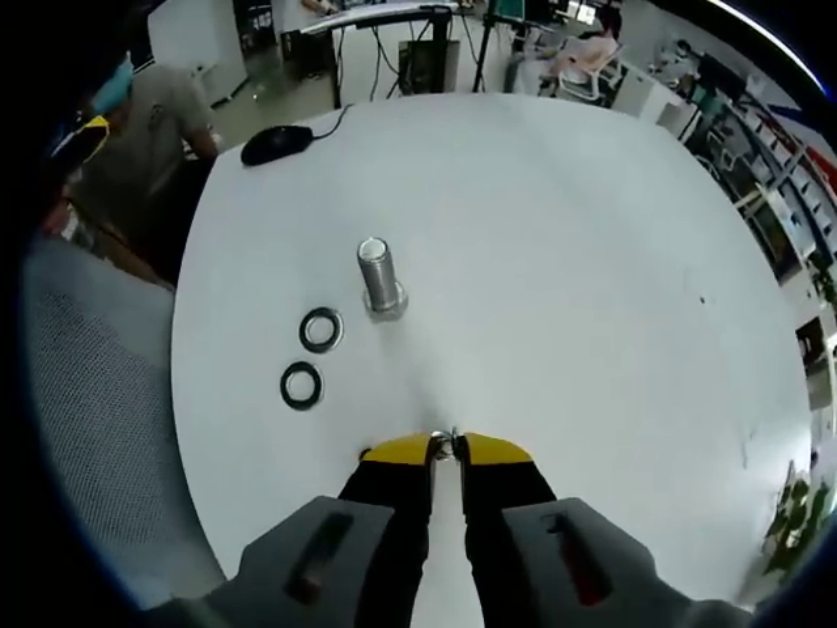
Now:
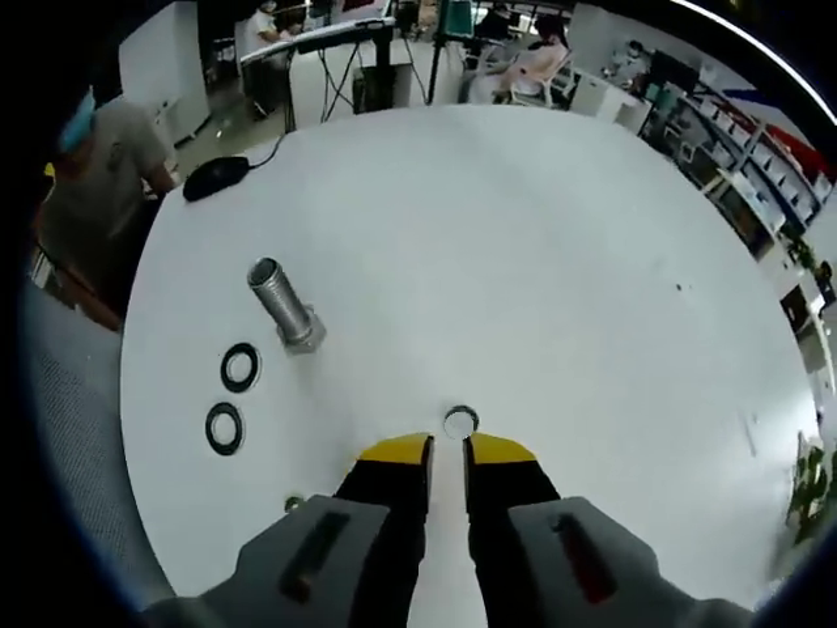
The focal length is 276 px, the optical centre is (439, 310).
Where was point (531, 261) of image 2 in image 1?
[583, 259]
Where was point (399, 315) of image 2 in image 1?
[474, 295]
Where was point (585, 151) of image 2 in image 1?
[633, 156]
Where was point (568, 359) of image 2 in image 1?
[606, 348]
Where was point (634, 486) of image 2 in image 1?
[645, 465]
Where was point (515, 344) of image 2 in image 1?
[567, 330]
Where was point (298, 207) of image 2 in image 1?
[372, 183]
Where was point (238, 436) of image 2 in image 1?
[317, 393]
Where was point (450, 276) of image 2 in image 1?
[517, 265]
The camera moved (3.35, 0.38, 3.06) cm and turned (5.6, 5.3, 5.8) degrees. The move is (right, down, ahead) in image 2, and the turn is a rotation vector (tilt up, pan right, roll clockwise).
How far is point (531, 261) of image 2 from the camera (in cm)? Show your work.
Same point in image 1: (583, 259)
Lens distortion: too large to triangulate
Depth by eye ≈ 22.0 cm
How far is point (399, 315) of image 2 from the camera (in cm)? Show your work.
Same point in image 1: (474, 295)
Lens distortion: small
Corrected for the turn = (474, 295) rotated by (-5.6, -5.3, -5.8) degrees = (448, 320)
Disparity in x = 448 - 399 = 49 px
Pixels from centre = 448 - 439 = 9 px
Depth = (focal length · move right - pixels from centre · move ahead) / disparity = (276 · 3.35 - 9 · 3.06) / 49 = (924.6 - 27.54) / 49 = 897.06 / 49 = 18.3 cm
